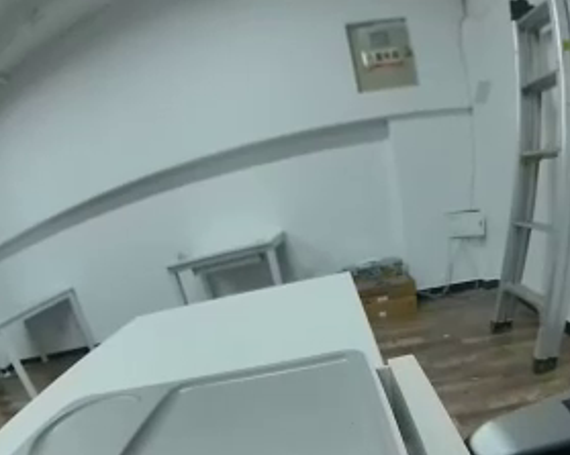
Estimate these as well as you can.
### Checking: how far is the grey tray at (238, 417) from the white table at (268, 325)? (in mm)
358 millimetres

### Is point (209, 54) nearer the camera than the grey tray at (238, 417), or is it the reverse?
the grey tray at (238, 417)

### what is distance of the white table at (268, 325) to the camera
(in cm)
50.5 centimetres

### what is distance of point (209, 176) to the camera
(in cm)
262.8 centimetres

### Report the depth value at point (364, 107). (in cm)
238.0 centimetres

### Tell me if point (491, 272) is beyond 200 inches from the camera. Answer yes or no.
no

